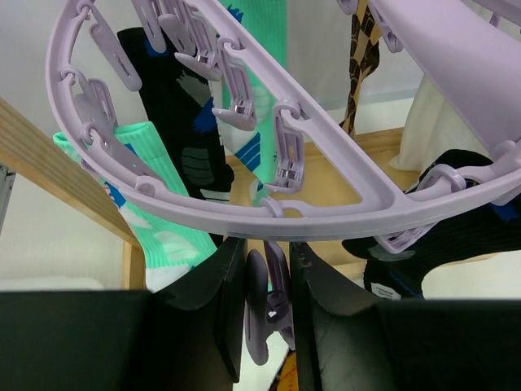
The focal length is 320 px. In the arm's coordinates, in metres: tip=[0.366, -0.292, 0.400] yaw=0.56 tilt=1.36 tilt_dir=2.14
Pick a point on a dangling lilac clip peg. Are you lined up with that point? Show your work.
Dangling lilac clip peg: at (256, 326)
Where the gripper would land if it went straight down: (266, 236)
Offset right in the image ≈ -0.004 m
Offset up in the image ≈ -0.040 m
Image right, in the arm's axes = (cos(yaw), sin(yaw)) = (cos(0.56), sin(0.56)) = (0.847, 0.531)
Image up, in the arm's axes = (-sin(yaw), cos(yaw)) = (-0.531, 0.847)
Move = offset right · image right + offset up · image up = -0.004 · (0.847, 0.531) + (-0.040) · (-0.531, 0.847) = (0.018, -0.036) m
Goal = tip + move = (0.366, -0.292) + (0.018, -0.036) = (0.384, -0.328) m
Length of the move = √(0.018² + (-0.036)²) = 0.040 m
Lined up (within 0.02 m)? 0.040 ≥ 0.02, so no
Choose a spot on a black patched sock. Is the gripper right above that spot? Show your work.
Black patched sock: at (176, 122)
Where the gripper would land if it went straight down: (266, 236)
Offset right in the image ≈ -0.109 m
Offset up in the image ≈ 0.183 m
Image right, in the arm's axes = (cos(yaw), sin(yaw)) = (cos(0.56), sin(0.56)) = (0.847, 0.531)
Image up, in the arm's axes = (-sin(yaw), cos(yaw)) = (-0.531, 0.847)
Move = offset right · image right + offset up · image up = -0.109 · (0.847, 0.531) + 0.183 · (-0.531, 0.847) = (-0.189, 0.097) m
Goal = tip + move = (0.366, -0.292) + (-0.189, 0.097) = (0.177, -0.195) m
Length of the move = √((-0.189)² + 0.097²) = 0.212 m
Lined up (within 0.02 m)? 0.212 ≥ 0.02, so no
